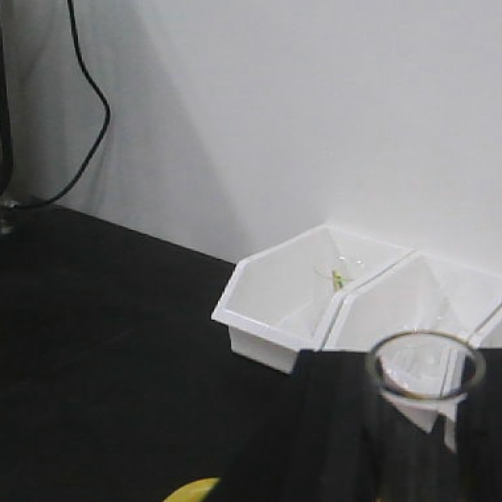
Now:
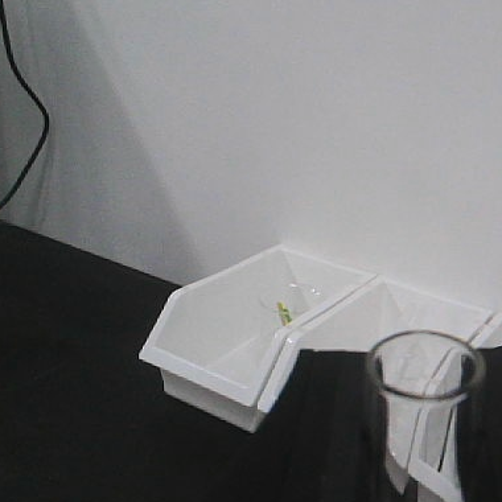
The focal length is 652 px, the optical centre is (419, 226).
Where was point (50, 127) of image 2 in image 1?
[111, 118]
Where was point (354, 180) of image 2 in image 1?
[396, 163]
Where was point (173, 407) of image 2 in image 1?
[240, 361]
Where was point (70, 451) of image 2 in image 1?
[157, 395]
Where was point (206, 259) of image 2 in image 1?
[256, 237]
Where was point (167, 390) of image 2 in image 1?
[233, 347]
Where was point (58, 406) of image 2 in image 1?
[140, 359]
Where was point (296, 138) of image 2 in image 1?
[343, 125]
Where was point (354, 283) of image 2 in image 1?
[396, 255]
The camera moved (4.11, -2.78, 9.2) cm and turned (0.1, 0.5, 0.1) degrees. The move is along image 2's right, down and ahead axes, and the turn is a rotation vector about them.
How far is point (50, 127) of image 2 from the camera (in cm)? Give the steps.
In image 1: (111, 118)
Lens distortion: small
Corrected for the turn = (111, 118) rotated by (-0.1, -0.5, -0.1) degrees = (104, 119)
Shift in x = 104 − 50 = 54 px
Pixels from centre = 104 − 419 = -315 px
Depth = (focal length × move right − pixels from centre × move ahead) / shift = (652 × 4.11 − (-315) × 9.2) / 54 = (2679.72 − (-2898)) / 54 = 5577.72 / 54 = 103.3 cm
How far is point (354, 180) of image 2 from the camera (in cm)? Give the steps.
In image 1: (396, 163)
Lens distortion: small
Corrected for the turn = (396, 163) rotated by (-0.1, -0.5, -0.1) degrees = (390, 164)
Shift in x = 390 − 354 = 36 px
Pixels from centre = 390 − 419 = -29 px
Depth = (focal length × move right − pixels from centre × move ahead) / shift = (652 × 4.11 − (-29) × 9.2) / 36 = (2679.72 − (-266.8)) / 36 = 2946.52 / 36 = 81.8 cm
